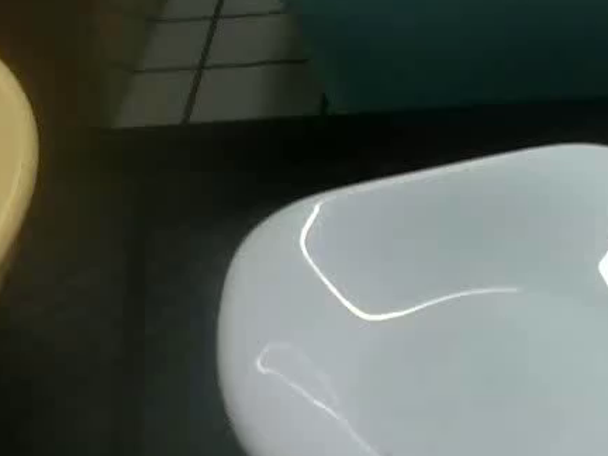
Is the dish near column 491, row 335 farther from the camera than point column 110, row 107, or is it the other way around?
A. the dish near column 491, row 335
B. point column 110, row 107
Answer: B
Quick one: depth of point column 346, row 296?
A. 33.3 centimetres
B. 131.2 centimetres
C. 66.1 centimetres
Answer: A
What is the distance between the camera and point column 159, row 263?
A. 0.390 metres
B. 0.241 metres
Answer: A
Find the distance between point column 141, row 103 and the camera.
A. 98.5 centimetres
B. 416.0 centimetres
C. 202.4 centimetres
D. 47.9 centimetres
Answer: D
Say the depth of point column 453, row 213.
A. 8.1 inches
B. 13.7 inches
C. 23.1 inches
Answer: B
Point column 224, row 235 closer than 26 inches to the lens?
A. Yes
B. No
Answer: A
